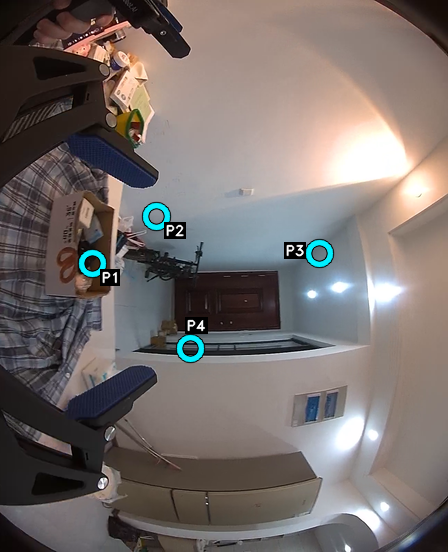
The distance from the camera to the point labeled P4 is 2.75 m.
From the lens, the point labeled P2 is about 1.85 m away.
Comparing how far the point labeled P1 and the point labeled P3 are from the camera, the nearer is the point labeled P1.
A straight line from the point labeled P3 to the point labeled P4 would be 2.28 m long.
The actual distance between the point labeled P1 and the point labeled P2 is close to 1.51 m.
